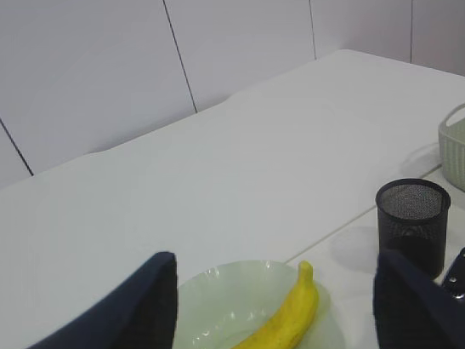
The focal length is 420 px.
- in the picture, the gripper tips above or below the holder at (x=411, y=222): below
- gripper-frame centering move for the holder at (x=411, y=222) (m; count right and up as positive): (+0.16, -0.15)
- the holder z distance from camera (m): 0.47
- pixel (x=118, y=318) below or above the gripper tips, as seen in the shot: below
